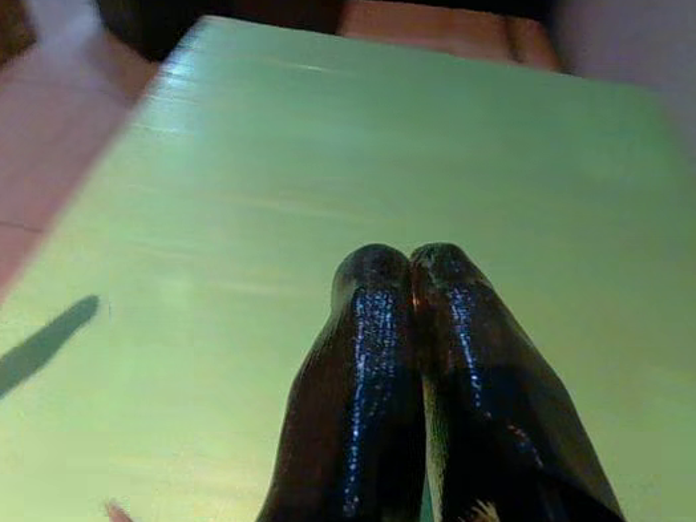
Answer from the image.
- How far back from the lens is pixel (152,279)?
- ~30.6 centimeters
- what is distance between pixel (152,279) and pixel (17,441)
- ~9.9 centimeters
- Depth reading at pixel (221,85)?
- ~44.4 centimeters
- how far apart pixel (312,221) and pixel (221,85)
- ~17.6 centimeters
- Length of the straight line joining pixel (659,328) and pixel (262,76)?
- ~35.7 centimeters
- camera to pixel (262,76) longer than camera to pixel (462,328)? (Y/N)
- Y
- Need to know the nearer one: pixel (312,221) or pixel (17,441).
- Pixel (17,441)
- I need to know if pixel (659,328) is closer than 60 centimeters to the camera. (Y/N)
- Y
